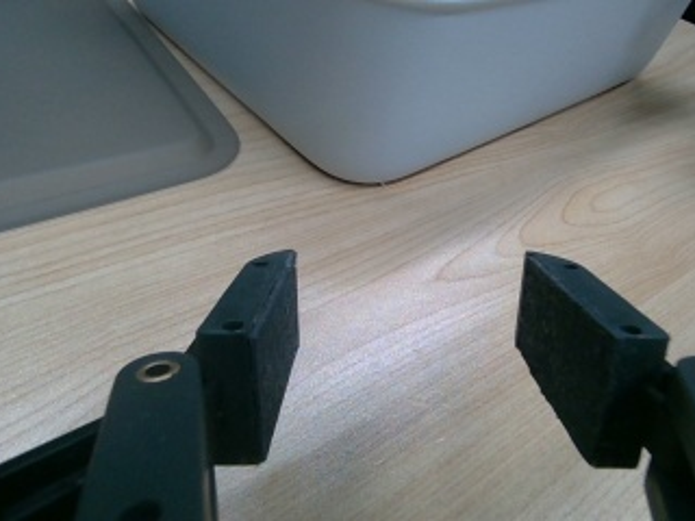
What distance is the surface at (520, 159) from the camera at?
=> 23.5 cm
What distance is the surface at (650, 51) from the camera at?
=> 30.8 cm
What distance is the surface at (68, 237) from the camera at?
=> 16.0 cm
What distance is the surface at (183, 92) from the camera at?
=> 22.8 cm
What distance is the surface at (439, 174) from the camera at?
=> 21.6 cm
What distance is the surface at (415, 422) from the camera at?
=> 13.1 cm
